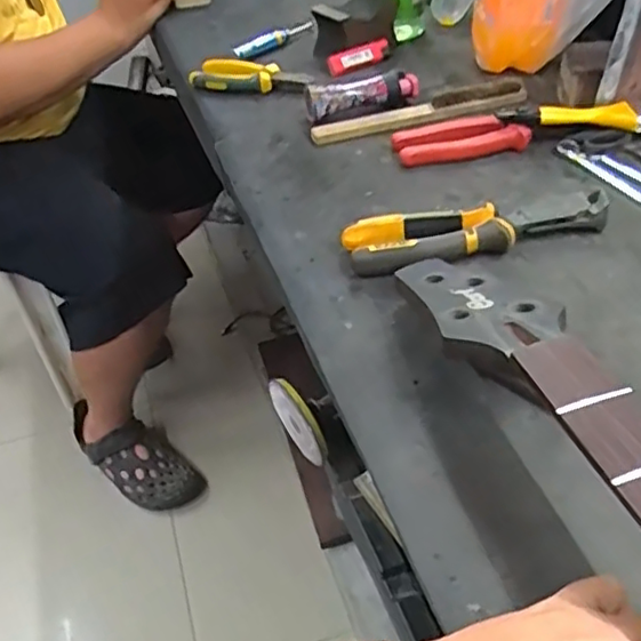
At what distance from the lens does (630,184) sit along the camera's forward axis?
61.7 centimetres

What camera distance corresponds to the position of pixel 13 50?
97.0 cm

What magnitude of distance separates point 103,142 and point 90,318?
0.370m

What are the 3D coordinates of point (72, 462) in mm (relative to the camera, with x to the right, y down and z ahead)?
(-495, 283, 1369)

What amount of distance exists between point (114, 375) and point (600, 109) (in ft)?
2.871

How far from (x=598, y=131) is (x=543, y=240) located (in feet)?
0.548

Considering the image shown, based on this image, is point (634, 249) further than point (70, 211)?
No

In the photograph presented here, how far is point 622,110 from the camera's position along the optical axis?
66.1 cm

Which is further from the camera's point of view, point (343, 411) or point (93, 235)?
point (93, 235)

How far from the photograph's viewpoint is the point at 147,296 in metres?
1.059

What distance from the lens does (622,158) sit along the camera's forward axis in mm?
638

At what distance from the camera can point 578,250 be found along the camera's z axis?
21.99 inches

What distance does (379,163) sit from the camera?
0.681m

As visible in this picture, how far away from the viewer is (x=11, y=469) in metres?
1.394

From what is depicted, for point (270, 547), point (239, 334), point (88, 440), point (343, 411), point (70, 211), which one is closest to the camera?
point (343, 411)

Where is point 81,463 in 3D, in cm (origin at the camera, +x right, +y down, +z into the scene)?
(-47.4, 28.4, 136.3)

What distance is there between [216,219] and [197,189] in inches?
20.31

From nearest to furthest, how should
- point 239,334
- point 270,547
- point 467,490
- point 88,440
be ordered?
1. point 467,490
2. point 270,547
3. point 88,440
4. point 239,334

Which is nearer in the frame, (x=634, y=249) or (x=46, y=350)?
(x=634, y=249)

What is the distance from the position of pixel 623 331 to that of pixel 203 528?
3.115ft

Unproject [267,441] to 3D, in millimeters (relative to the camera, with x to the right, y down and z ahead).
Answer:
(-102, 234, 1330)

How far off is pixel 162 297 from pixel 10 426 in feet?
2.038

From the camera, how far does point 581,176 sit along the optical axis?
63.1 centimetres
